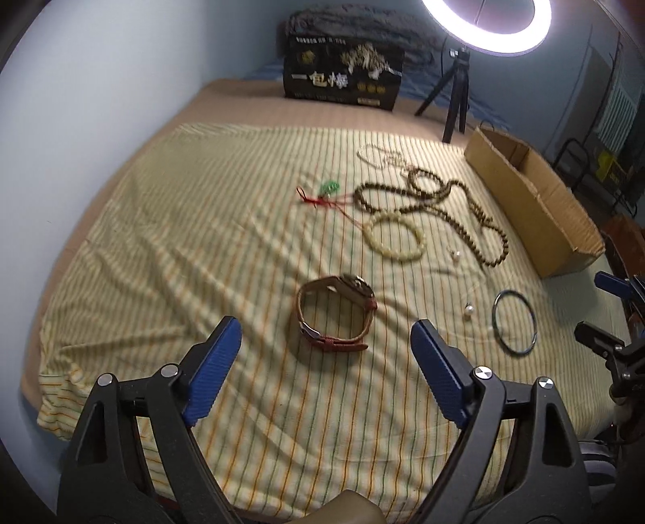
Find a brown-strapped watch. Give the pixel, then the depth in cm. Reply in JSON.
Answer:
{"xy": [336, 312], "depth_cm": 18.7}

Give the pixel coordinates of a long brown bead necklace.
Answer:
(439, 201)

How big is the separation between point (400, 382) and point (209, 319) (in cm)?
14.8

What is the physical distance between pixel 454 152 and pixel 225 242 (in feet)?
1.269

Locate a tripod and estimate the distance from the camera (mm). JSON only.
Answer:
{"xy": [455, 93], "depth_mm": 339}

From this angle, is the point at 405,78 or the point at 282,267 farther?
the point at 405,78

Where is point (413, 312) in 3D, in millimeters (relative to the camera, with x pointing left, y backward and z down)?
(-72, -187, 46)

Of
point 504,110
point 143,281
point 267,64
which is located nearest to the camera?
point 143,281

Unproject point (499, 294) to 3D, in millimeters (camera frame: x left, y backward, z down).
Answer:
(-175, -200, 40)

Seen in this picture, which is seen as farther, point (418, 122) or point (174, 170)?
point (418, 122)

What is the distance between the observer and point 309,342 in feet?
0.557

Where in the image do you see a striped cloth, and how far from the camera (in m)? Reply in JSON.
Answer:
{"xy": [201, 225], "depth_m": 0.222}

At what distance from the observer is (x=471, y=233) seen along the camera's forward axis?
0.246 m

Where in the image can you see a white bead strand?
(379, 155)

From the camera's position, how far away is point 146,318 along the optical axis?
0.530ft

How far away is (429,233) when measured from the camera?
0.240m

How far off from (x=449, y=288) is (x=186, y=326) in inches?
8.84

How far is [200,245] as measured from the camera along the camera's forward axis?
8.18 inches

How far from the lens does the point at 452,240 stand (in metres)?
0.237

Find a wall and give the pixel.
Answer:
[120,100]

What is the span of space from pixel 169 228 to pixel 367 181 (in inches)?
8.93

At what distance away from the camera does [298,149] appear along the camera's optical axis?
0.308 metres

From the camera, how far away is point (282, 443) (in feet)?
0.413
